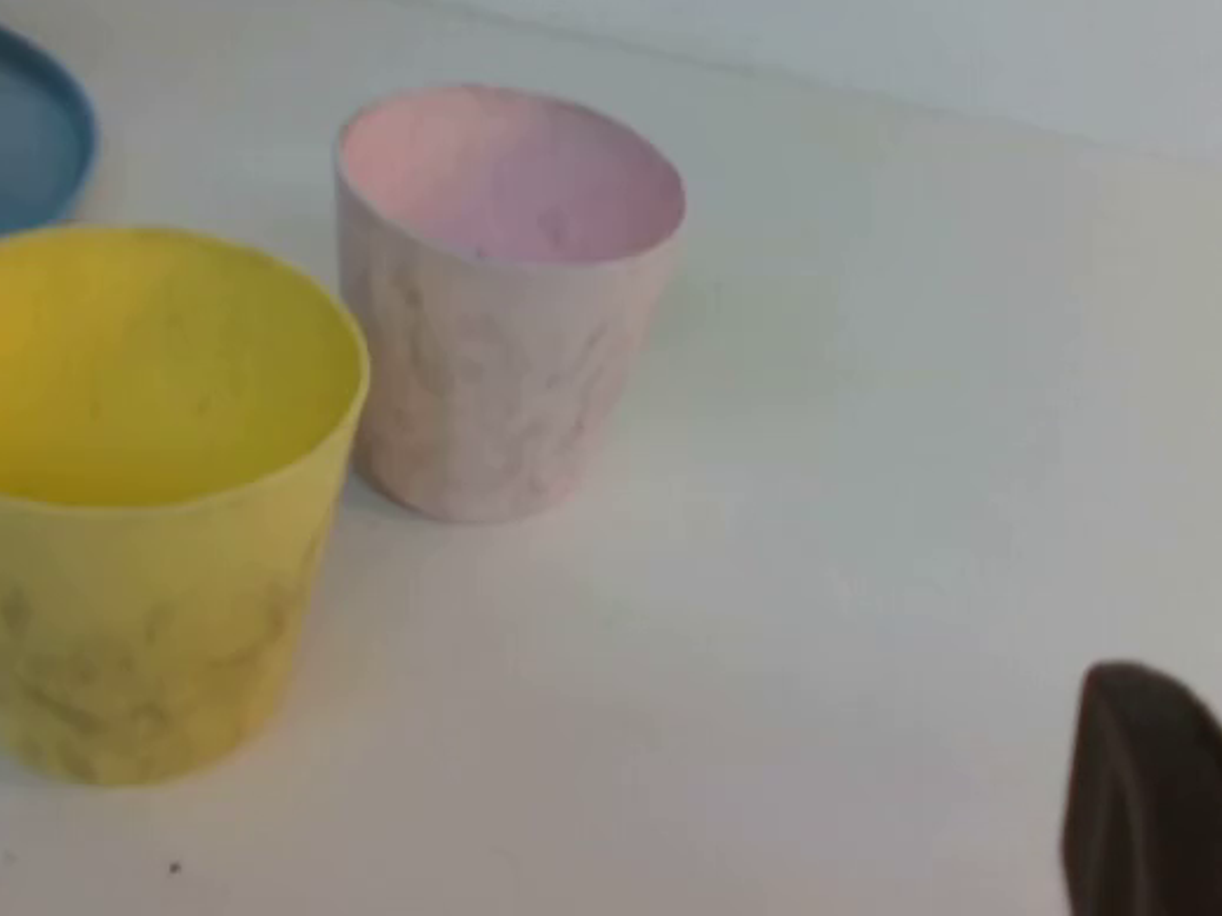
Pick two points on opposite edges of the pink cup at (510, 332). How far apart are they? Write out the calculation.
Physical size ≈ 10.3 cm
Edge pixels: (510, 93), (510, 516)
Apparent size = 516 − 93 = 423 px
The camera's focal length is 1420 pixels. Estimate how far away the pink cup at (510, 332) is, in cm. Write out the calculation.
Depth = focal length × physical size / apparent size = 1420 × 10.3 / 423 = 34.6 cm
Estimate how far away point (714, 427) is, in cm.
40.0
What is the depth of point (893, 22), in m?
0.591
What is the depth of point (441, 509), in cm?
34.2
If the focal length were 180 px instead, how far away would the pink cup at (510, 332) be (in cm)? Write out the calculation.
Depth = focal length × physical size / apparent size = 180 × 10.3 / 423 = 4.4 cm
